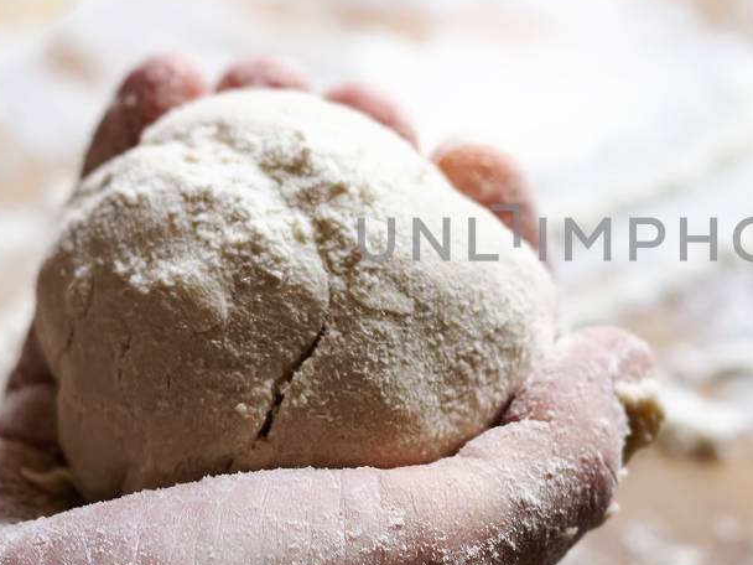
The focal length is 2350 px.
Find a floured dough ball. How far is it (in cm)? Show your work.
Location: (278, 302)
Edge pixels: (36, 314), (551, 290)
Apparent size = sqrt((551 - 36)^2 + (314 - 290)^2) = 516 px
Real size: about 8.8 cm
Depth = focal length * real size / apparent size = 2350 * 8.8 / 516 = 40.1 cm
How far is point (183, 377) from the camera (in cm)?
39.4
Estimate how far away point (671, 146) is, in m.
0.59
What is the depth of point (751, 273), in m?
0.56
